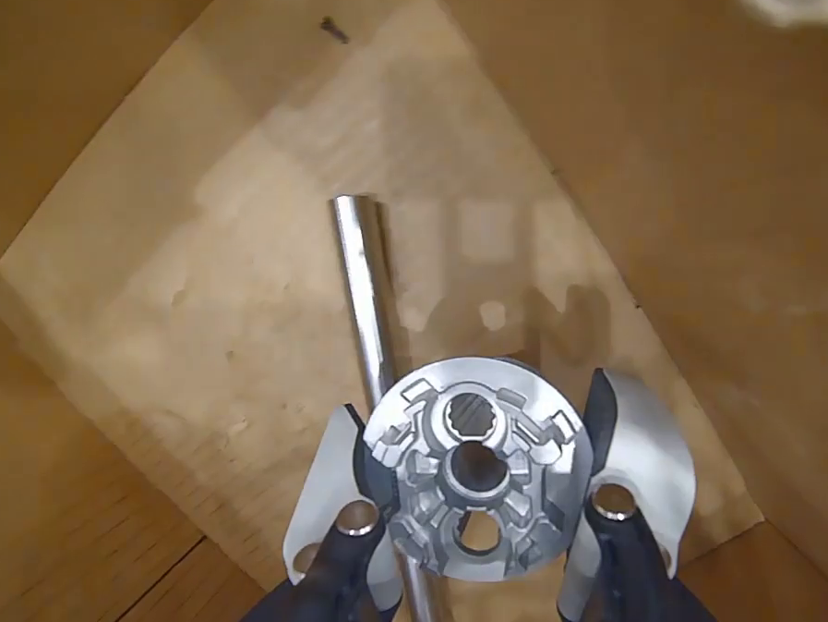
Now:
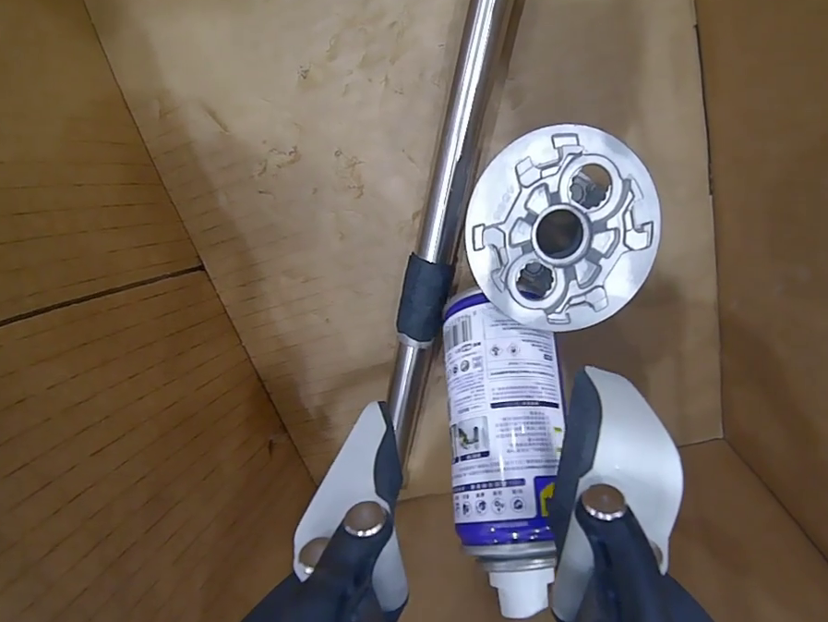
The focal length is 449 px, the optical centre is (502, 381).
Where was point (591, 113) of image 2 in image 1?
[487, 290]
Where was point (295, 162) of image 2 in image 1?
[250, 426]
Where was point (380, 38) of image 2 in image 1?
[280, 302]
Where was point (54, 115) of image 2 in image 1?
[34, 480]
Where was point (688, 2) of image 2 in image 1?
[531, 164]
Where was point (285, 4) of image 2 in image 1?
[192, 305]
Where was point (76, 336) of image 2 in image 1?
out of view
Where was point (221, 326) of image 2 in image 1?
[238, 586]
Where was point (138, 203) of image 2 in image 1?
[131, 515]
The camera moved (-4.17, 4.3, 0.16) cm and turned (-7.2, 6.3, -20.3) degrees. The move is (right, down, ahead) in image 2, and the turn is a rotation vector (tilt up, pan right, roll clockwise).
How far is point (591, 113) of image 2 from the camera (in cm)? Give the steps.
Same point in image 1: (487, 290)
Lens distortion: too large to triangulate
Depth ≈ 16.6 cm
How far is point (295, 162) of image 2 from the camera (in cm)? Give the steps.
Same point in image 1: (250, 426)
Lens distortion: small
With the camera's turn undone = (250, 426) rotated by (7.2, -6.3, 20.3) degrees = (189, 265)
Shift in x = 189 - 295 = -106 px
Pixels from centre = 189 - 502 = -313 px
Depth = (focal length · move right - pixels from centre · move ahead) / shift = (449 · (-4.17) - (-313) · 0.16) / (-106) = (-1872.33 - (-50.08)) / (-106) = -1822.25 / (-106) = 17.2 cm
